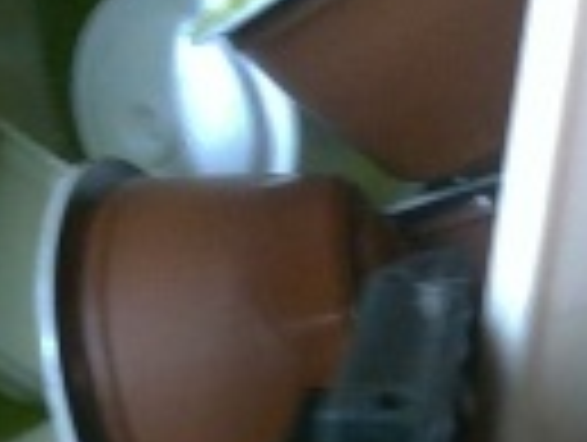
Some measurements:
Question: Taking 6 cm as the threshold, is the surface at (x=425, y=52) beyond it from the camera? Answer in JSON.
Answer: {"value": true}

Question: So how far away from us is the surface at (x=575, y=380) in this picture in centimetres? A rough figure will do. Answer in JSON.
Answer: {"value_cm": 8}

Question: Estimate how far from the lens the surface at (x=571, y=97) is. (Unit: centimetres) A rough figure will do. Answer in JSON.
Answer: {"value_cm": 8}

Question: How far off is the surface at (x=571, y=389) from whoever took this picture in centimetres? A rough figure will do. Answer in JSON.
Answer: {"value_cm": 8}

